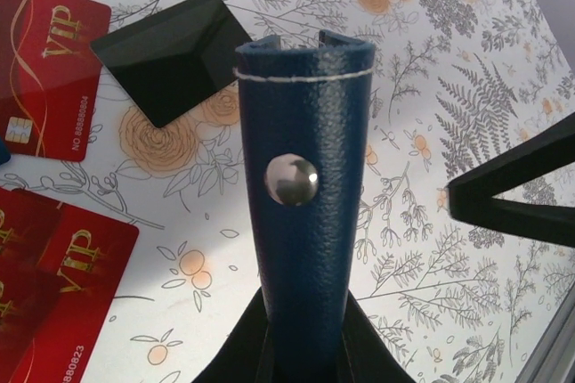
Question: Measuring how far the red VIP card seen at (28,61) is from the black card seen at (169,58), with the tape's end hooked on the black card seen at (169,58), which way does the tape run across the photo: left or right?
A. right
B. left
Answer: B

Question: Would a left-to-right scan of this photo reach the black card seen at (169,58) before the red VIP card seen at (28,61)?
A. no
B. yes
Answer: A

